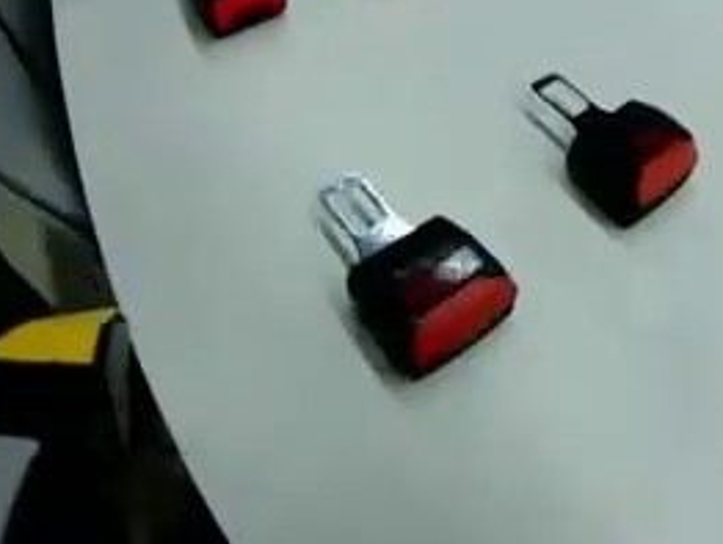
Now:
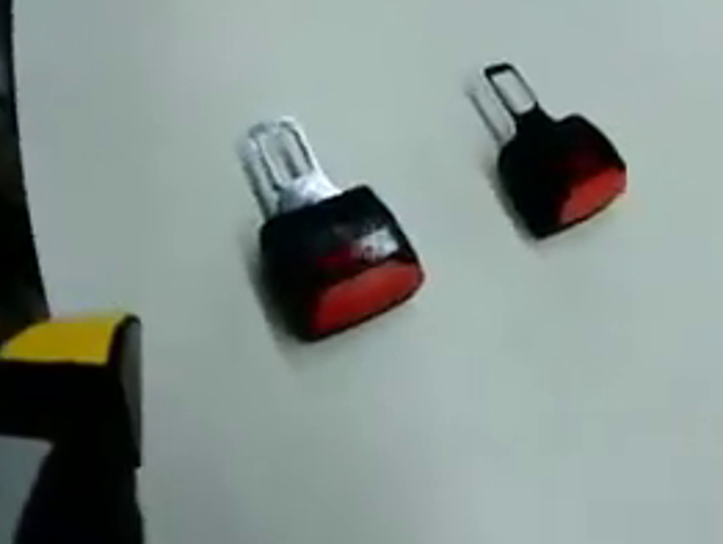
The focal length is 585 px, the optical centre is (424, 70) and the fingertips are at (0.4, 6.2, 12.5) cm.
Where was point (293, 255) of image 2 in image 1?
[383, 294]
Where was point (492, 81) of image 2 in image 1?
[542, 93]
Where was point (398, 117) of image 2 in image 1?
[458, 148]
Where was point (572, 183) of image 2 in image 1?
[643, 165]
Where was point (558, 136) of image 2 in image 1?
[617, 126]
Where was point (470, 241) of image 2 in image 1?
[555, 246]
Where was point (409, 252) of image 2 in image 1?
[496, 267]
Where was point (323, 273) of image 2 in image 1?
[415, 304]
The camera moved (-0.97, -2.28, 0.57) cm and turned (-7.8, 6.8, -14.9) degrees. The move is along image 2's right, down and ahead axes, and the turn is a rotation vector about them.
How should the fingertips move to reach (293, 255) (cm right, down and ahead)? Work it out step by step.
Same point in image 1: (383, 294)
Lens distortion: small
Corrected for the turn = (383, 294) rotated by (7.8, -6.8, 14.9) degrees = (271, 185)
Disparity in y = 185 - 255 = -70 px
Pixels from centre = 185 - 70 = 115 px
Depth = (focal length * move down - pixels from centre * move ahead) / disparity = (585 * (-2.28) - 115 * 0.57) / (-70) = (-1333.8 - 65.55) / (-70) = -1399.35 / (-70) = 20.0 cm
Right of the camera ~ -4.7 cm
Down from the camera ~ 6.7 cm
Offset = (right, down, depth) - fingertips = (-4.7, 6.7, 20.0) - (0.4, 6.2, 12.5) = (-5.1, 0.5, 7.5) cm
Between the fingers? no
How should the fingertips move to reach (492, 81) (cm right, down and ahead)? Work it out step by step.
Same point in image 1: (542, 93)
Lens distortion: small
Corrected for the turn = (542, 93) rotated by (7.8, -6.8, 14.9) degrees = (472, 35)
Disparity in y = 35 - 81 = -46 px
Pixels from centre = 35 - 70 = -35 px
Depth = (focal length * move down - pixels from centre * move ahead) / disparity = (585 * (-2.28) - (-35) * 0.57) / (-46) = (-1333.8 - (-19.95)) / (-46) = -1313.85 / (-46) = 28.6 cm
Right of the camera = (x - centre x) * depth / focal length = (492 - 424) * 28.6 / 585 = 3.3 cm
Down from the camera = (y - centre y) * depth / focal length = (81 - 70) * 28.6 / 585 = 0.5 cm
Offset = (right, down, depth) - fingertips = (3.3, 0.5, 28.6) - (0.4, 6.2, 12.5) = (2.9, -5.7, 16.1) cm
Between the fingers? no
